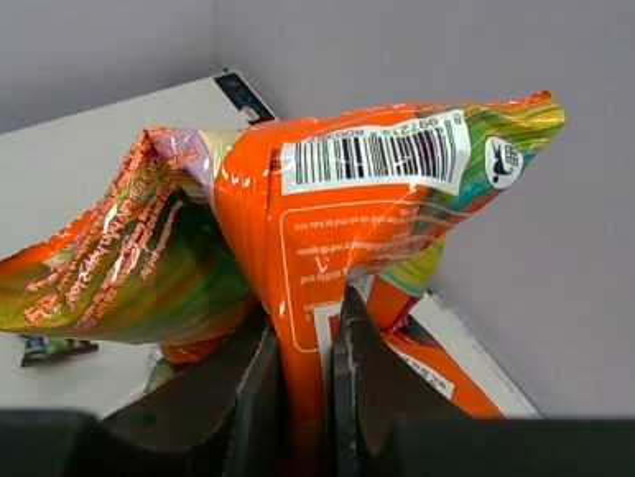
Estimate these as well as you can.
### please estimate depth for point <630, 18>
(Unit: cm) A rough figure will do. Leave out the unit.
39

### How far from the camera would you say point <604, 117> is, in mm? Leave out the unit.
426

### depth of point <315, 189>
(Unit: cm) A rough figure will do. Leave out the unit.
11

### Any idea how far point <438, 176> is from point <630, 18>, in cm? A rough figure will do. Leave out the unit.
34

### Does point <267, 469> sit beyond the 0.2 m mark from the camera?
No

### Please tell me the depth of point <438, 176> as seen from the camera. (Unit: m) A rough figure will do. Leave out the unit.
0.12

